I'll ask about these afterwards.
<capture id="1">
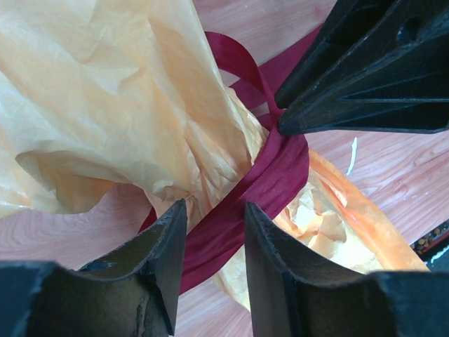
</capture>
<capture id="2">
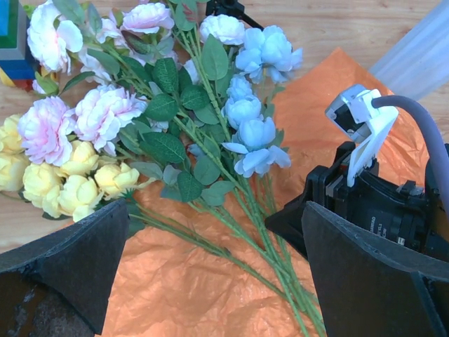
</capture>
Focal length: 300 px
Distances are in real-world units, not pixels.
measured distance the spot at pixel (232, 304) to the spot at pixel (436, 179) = 26.7 centimeters
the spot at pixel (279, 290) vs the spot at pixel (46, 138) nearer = the spot at pixel (46, 138)
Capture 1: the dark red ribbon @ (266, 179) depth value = 14.9 centimeters
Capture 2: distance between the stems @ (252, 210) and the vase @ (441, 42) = 28.8 centimeters
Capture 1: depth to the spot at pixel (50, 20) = 8.9 centimeters
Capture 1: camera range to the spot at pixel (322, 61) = 15.2 centimeters
